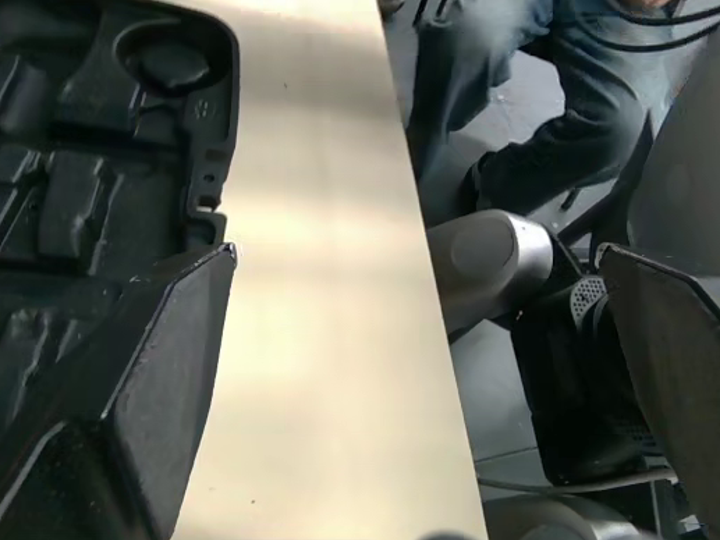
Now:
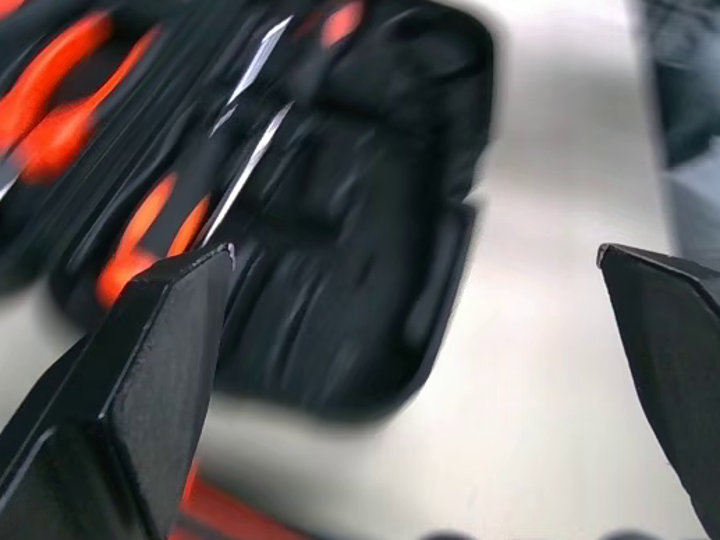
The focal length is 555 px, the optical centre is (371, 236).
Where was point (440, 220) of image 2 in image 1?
[190, 234]
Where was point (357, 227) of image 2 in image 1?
[104, 257]
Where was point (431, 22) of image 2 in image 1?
[169, 29]
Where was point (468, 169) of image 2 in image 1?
[215, 179]
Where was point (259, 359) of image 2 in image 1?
[1, 420]
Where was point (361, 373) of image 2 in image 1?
hidden
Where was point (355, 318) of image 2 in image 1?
hidden
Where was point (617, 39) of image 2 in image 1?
[363, 27]
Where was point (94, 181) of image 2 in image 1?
out of view
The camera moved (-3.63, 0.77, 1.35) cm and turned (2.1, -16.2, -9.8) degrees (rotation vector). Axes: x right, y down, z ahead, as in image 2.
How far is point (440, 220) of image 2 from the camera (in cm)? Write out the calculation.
Same point in image 1: (190, 234)
Lens distortion: small
Corrected for the turn = (190, 234) rotated by (-2.1, 16.2, 9.8) degrees = (353, 238)
Parallax in x = 353 - 440 = -87 px
Pixels from centre = 353 - 371 = -18 px
Depth = (focal length · move right - pixels from centre · move ahead) / parallax = (555 · (-3.63) - (-18) · 1.35) / (-87) = (-2014.65 - (-24.3)) / (-87) = -1990.35 / (-87) = 22.9 cm
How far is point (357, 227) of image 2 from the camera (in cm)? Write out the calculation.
Same point in image 1: (104, 257)
Lens distortion: small
Corrected for the turn = (104, 257) rotated by (-2.1, 16.2, 9.8) degrees = (276, 246)
Parallax in x = 276 - 357 = -81 px
Pixels from centre = 276 - 371 = -95 px
Depth = (focal length · move right - pixels from centre · move ahead) / parallax = (555 · (-3.63) - (-95) · 1.35) / (-81) = (-2014.65 - (-128.25)) / (-81) = -1886.4 / (-81) = 23.3 cm
